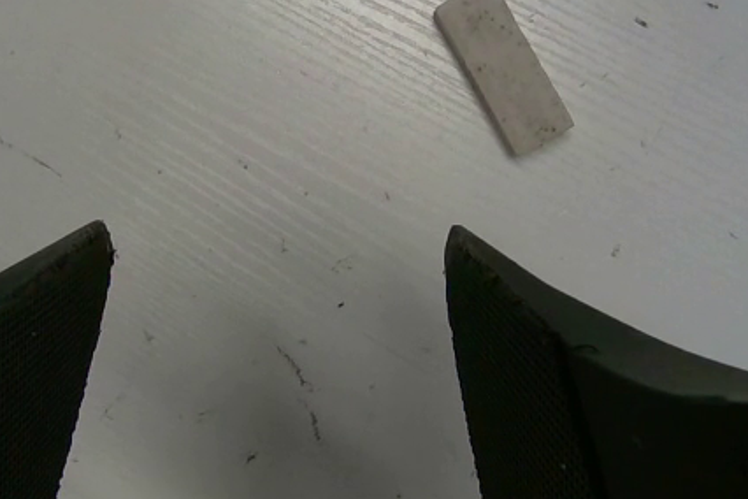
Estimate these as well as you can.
the small white eraser at (476, 23) left/right from fingers ... Right 6.0 cm
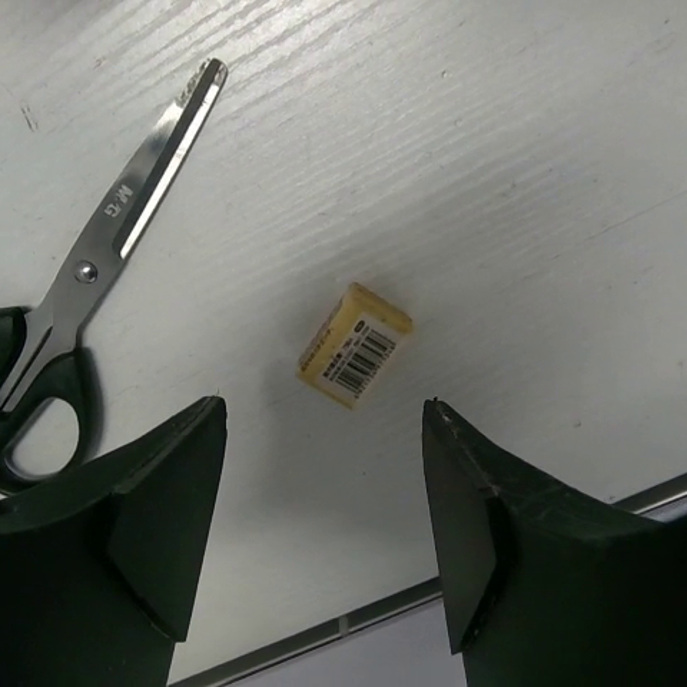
the black-handled scissors at (39, 364) left/right from fingers ... Left 9.1 cm
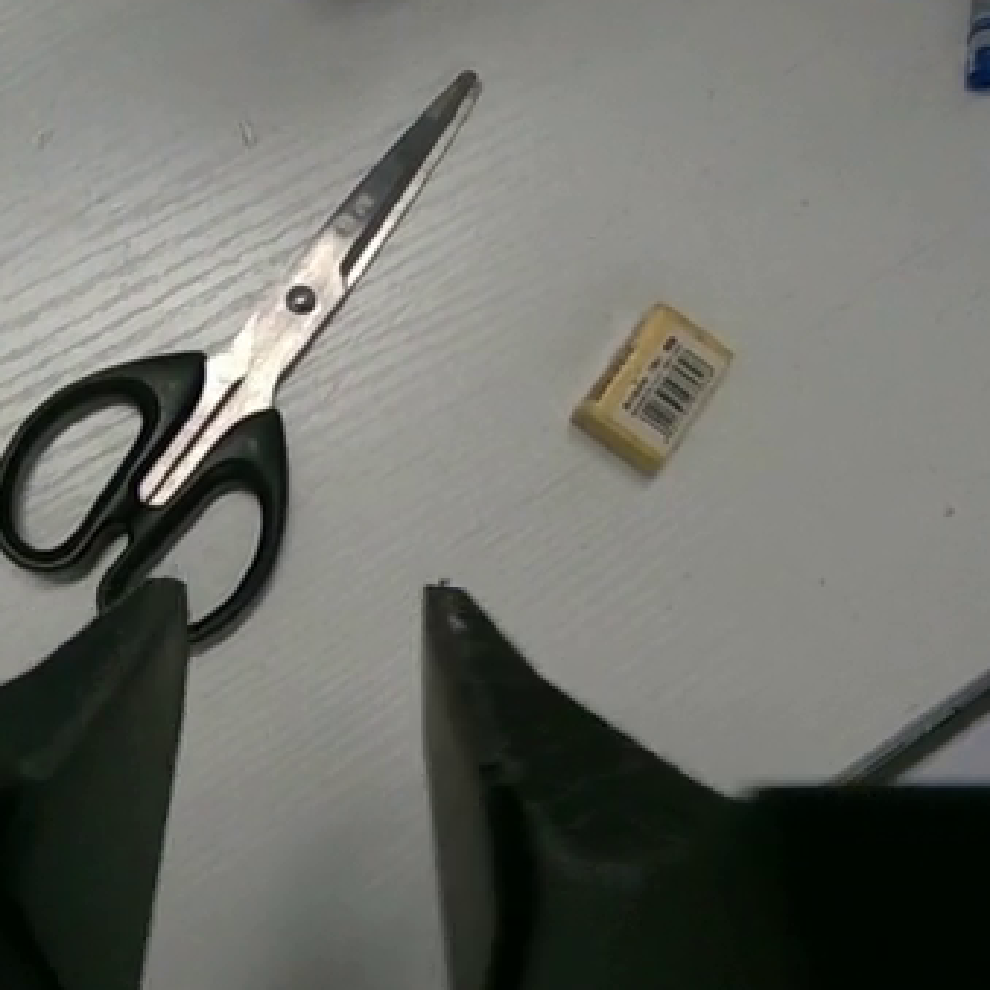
the blue pen at (988, 39) left/right from fingers ... Right 16.8 cm
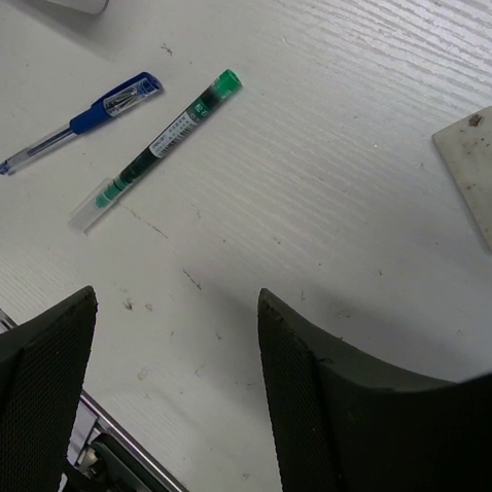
the blue pen at (143, 86) left/right from fingers ... Left 2.1 cm
